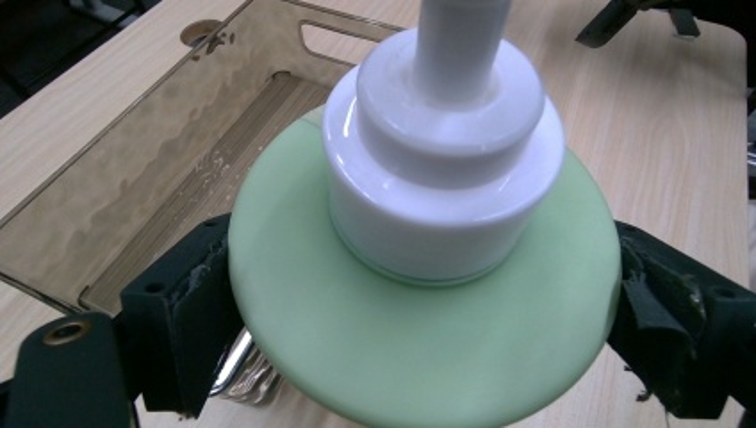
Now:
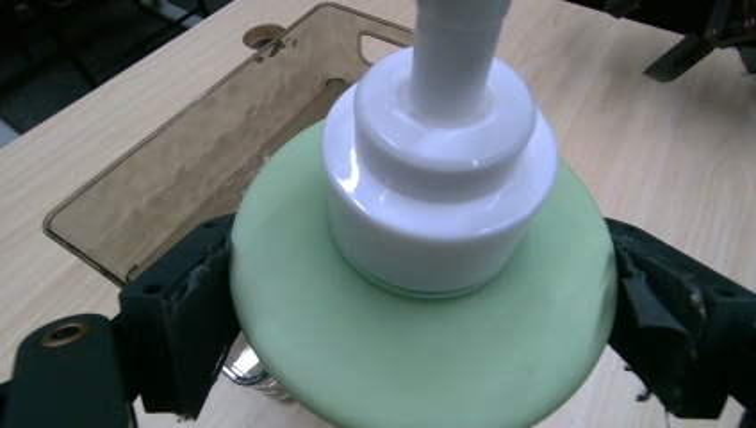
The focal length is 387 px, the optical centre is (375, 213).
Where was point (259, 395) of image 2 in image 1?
[229, 402]
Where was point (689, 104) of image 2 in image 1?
[627, 68]
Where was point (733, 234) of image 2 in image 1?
[674, 190]
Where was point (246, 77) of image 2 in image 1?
[185, 78]
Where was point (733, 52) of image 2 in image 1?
[662, 14]
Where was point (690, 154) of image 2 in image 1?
[632, 116]
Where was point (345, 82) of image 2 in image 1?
[292, 75]
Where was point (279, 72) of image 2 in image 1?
[219, 69]
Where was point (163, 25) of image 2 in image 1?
[99, 28]
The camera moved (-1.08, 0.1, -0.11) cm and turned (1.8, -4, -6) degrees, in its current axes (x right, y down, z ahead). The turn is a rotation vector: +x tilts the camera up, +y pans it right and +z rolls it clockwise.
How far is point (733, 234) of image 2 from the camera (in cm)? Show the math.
Match in image 1: (674, 190)
Lens distortion: small
With the camera's turn undone = (674, 190) rotated by (-1.8, 4, 6) degrees = (720, 236)
Disparity in x = 720 − 733 = -13 px
Pixels from centre = 720 − 375 = 345 px
Depth = (focal length × move right − pixels from centre × move ahead) ÷ disparity = (387 × (-1.08) − 345 × (-0.11)) ÷ (-13) = (-417.96 − (-37.95)) ÷ (-13) = -380.01 ÷ (-13) = 29.2 cm
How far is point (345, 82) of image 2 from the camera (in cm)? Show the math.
Match in image 1: (292, 75)
Lens distortion: small
With the camera's turn undone = (292, 75) rotated by (-1.8, 4, 6) degrees = (334, 84)
Disparity in x = 334 − 345 = -11 px
Pixels from centre = 334 − 375 = -41 px
Depth = (focal length × move right − pixels from centre × move ahead) ÷ disparity = (387 × (-1.08) − (-41) × (-0.11)) ÷ (-11) = (-417.96 − 4.51) ÷ (-11) = -422.47 ÷ (-11) = 38.4 cm
